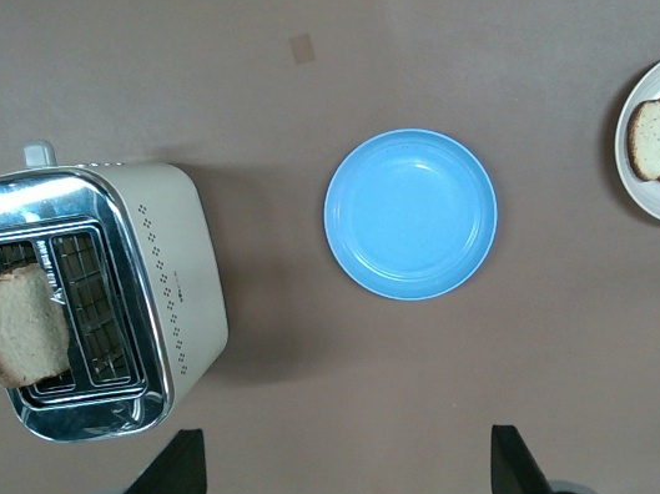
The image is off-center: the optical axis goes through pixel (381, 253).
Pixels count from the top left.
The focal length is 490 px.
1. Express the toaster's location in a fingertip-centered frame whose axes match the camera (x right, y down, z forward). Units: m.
(-0.214, -0.080, 0.242)
